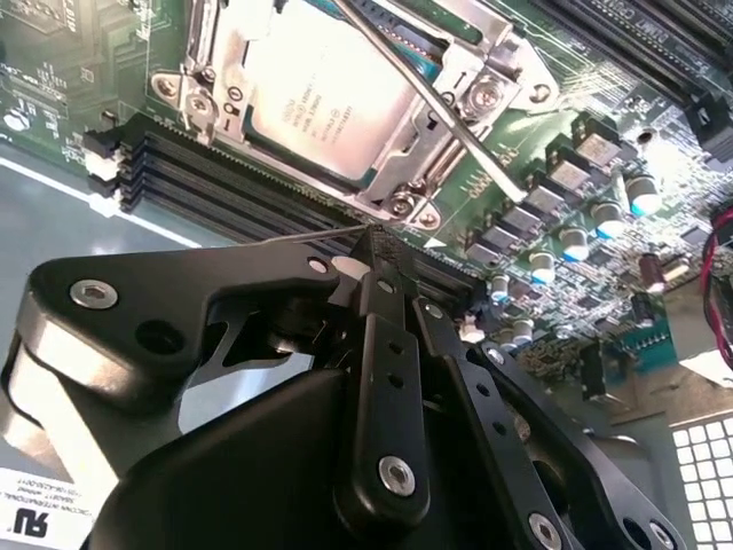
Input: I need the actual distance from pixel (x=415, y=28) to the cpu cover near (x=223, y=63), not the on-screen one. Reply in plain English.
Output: My estimate is 0.052 m.
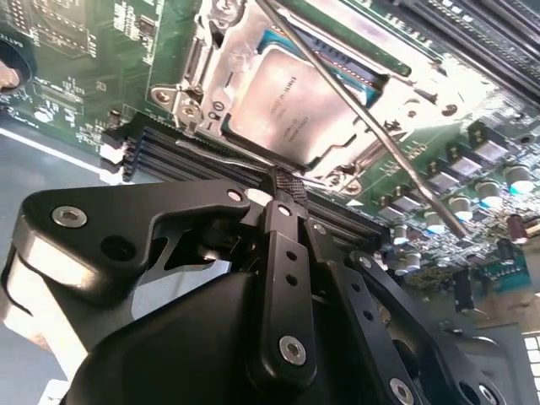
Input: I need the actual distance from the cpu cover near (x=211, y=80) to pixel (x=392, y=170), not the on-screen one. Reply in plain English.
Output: My estimate is 0.084 m.
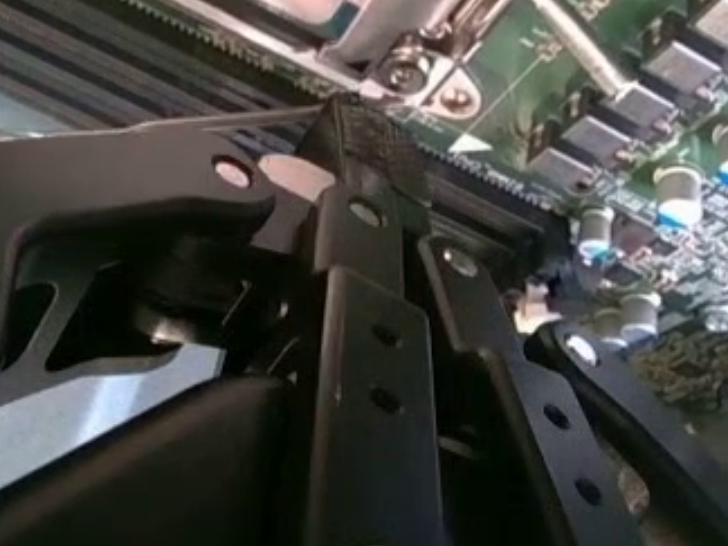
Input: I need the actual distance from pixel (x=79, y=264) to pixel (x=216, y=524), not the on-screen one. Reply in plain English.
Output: My estimate is 0.038 m.
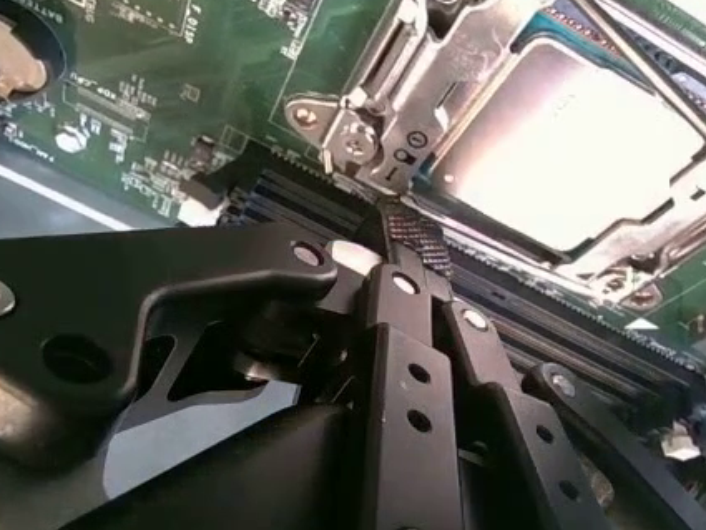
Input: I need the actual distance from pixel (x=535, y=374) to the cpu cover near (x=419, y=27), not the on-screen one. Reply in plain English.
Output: My estimate is 0.066 m.
